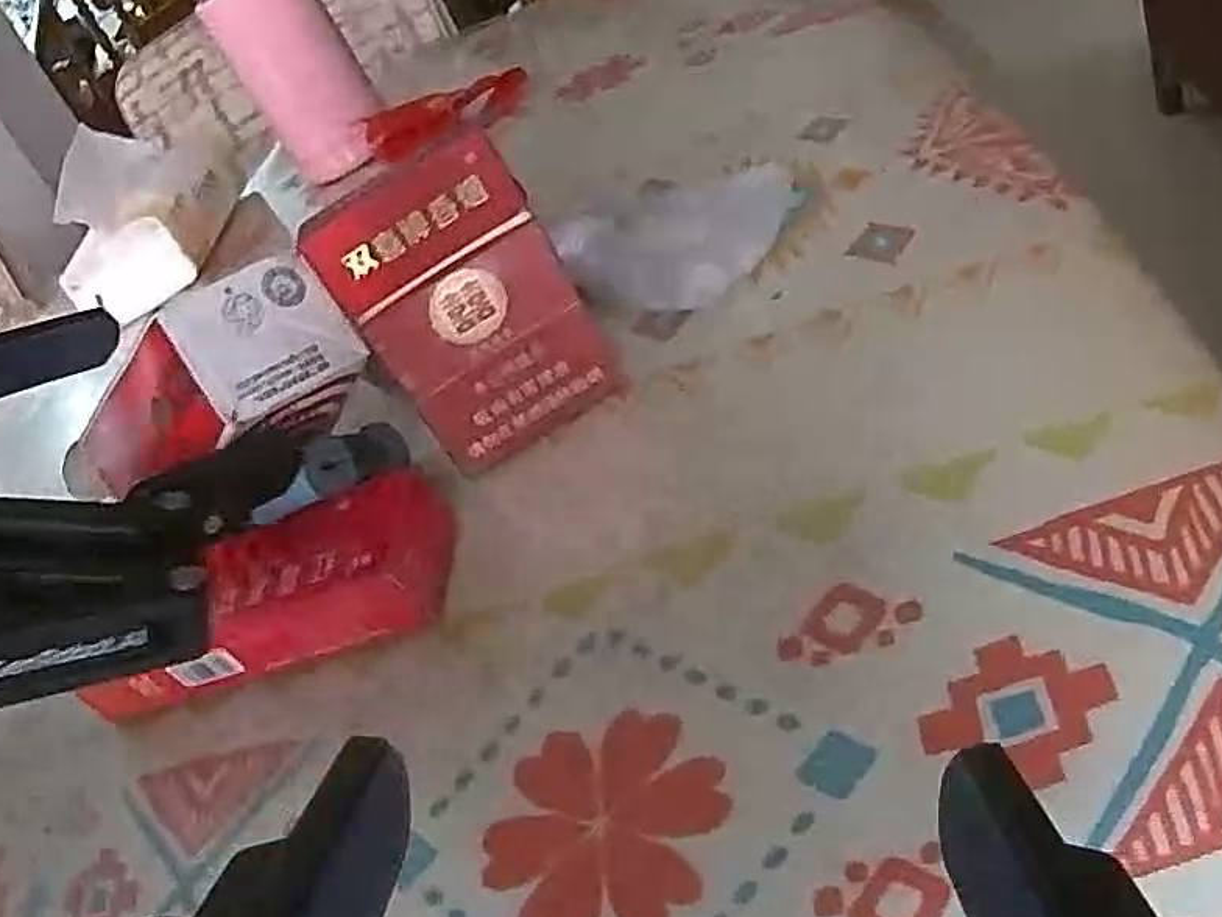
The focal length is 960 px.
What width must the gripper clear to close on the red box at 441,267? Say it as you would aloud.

two inches

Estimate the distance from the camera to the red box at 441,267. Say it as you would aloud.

nine inches

